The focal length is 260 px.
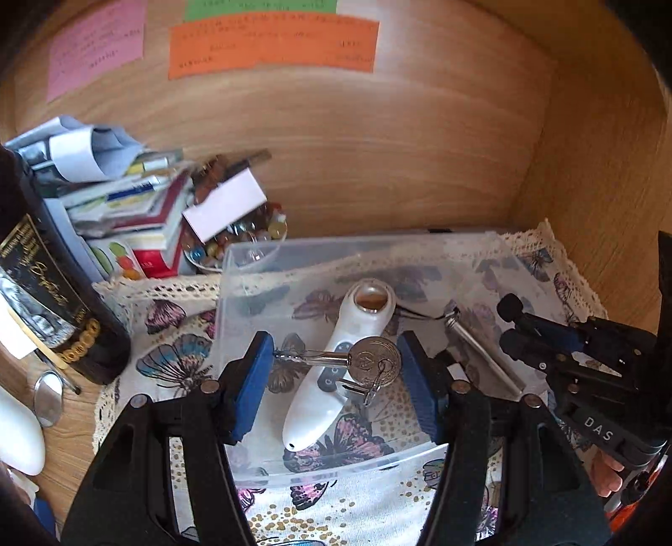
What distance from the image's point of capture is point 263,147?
247 mm

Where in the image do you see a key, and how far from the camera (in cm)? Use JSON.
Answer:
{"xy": [336, 357], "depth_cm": 11.8}

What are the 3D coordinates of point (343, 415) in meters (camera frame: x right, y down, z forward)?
(0.005, 0.106, 0.169)

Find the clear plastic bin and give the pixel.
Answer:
[336,472]

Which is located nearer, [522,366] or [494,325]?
[522,366]

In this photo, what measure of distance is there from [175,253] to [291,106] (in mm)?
184

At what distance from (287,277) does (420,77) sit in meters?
0.268

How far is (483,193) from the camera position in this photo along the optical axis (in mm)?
362

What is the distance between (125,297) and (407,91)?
1.180ft

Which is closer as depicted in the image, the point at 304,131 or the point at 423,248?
the point at 304,131

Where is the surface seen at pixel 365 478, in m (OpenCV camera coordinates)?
(0.020, 0.142, 0.135)

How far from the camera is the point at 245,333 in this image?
0.210m

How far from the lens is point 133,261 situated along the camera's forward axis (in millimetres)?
167

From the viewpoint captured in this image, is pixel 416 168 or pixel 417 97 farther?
pixel 416 168

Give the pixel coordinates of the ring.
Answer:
(375, 384)

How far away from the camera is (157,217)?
0.521 feet

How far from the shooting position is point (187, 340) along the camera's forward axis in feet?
0.613

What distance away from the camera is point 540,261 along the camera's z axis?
1.047ft

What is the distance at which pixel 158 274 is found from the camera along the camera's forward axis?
190 mm

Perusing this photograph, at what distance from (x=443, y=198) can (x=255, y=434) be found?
37.4 cm
